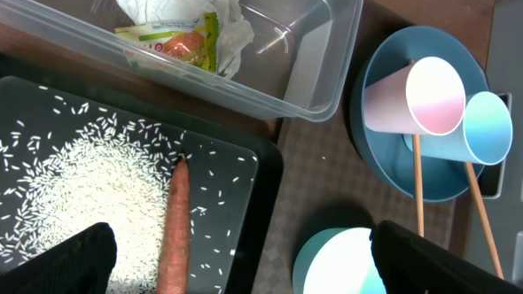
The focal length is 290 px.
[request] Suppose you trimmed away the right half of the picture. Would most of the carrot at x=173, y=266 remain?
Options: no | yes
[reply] yes
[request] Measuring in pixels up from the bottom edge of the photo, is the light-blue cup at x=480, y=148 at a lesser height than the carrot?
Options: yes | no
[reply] no
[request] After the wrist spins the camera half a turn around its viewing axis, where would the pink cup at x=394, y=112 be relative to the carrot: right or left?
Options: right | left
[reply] left
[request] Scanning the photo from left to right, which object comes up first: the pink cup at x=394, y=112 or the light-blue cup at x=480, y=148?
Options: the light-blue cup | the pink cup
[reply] the pink cup
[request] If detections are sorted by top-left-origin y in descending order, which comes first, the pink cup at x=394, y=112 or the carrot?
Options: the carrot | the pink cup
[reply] the carrot
